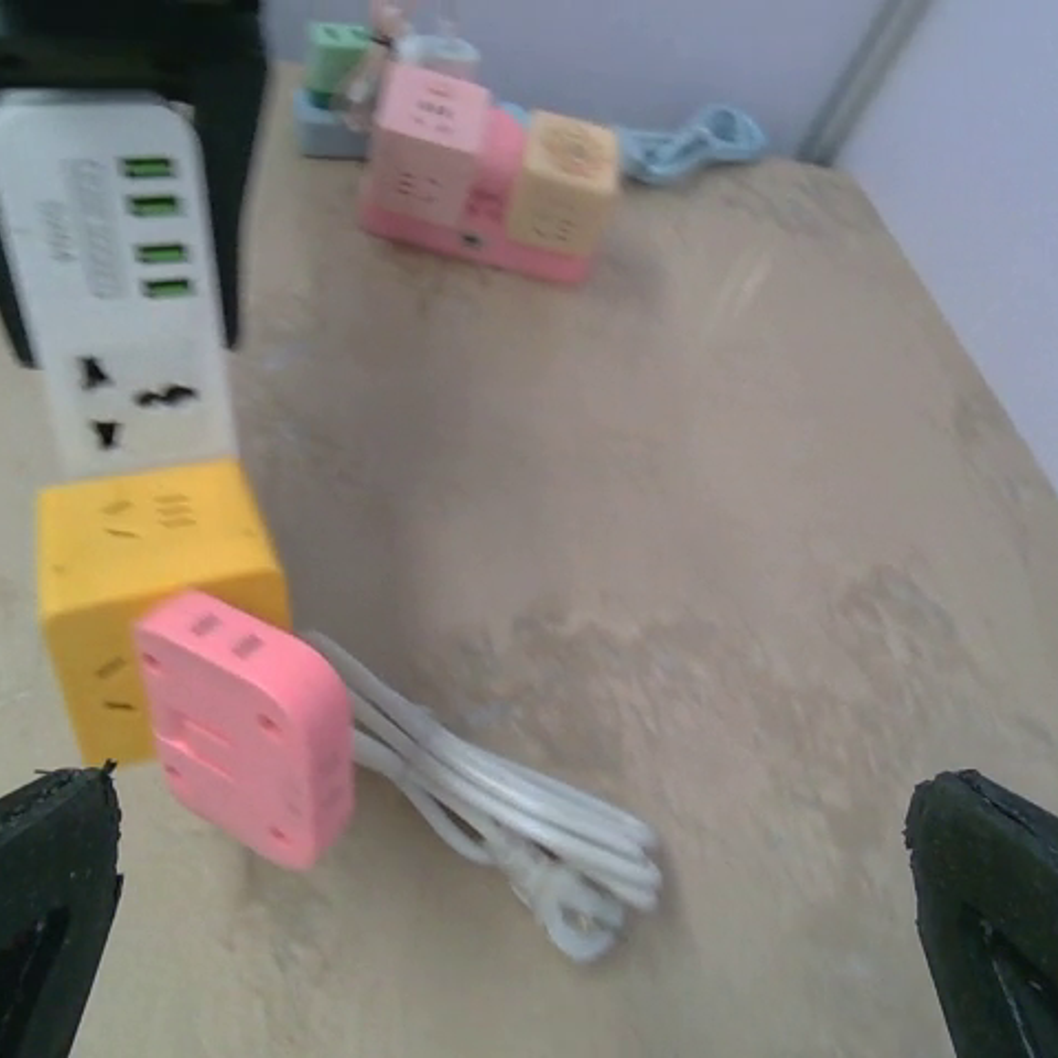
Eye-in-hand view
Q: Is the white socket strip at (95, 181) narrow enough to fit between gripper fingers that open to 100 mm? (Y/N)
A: Y
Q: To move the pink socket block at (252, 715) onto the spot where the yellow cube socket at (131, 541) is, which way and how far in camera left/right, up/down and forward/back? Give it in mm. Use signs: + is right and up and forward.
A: (-41, 38, 32)
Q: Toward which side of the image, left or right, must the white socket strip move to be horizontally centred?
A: right
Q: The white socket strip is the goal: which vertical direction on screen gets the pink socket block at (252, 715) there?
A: up
